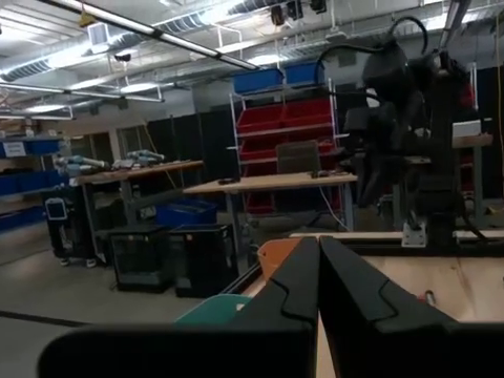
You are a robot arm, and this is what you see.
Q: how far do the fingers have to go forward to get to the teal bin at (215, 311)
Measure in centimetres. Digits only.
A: 30.6
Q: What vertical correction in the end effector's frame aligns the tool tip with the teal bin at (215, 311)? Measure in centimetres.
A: down: 27.5
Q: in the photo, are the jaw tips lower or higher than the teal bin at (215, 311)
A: higher
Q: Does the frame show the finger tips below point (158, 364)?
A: no
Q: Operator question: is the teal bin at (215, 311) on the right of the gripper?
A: no
